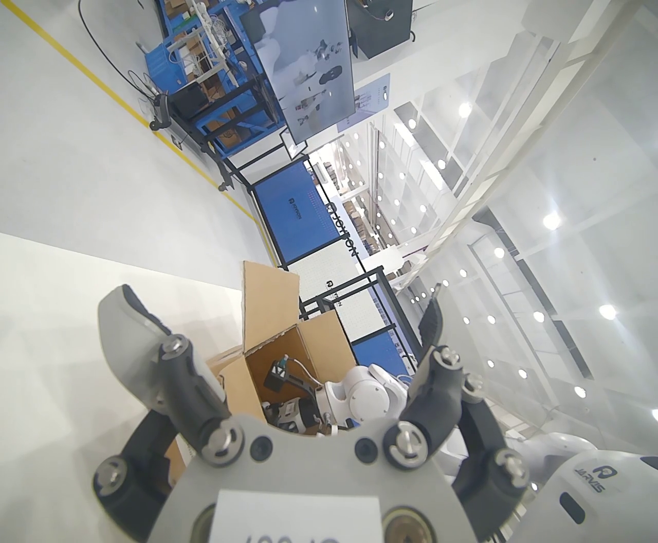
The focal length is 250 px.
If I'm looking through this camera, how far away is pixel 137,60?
Depth: 215.6 centimeters.
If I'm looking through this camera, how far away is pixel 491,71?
Depth: 348.1 centimeters.
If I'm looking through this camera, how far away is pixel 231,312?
Depth: 64.0 centimeters.
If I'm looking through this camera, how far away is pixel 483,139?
Depth: 420.1 centimeters.
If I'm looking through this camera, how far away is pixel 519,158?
Depth: 408.9 centimeters.
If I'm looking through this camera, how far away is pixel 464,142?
Depth: 462.2 centimeters.
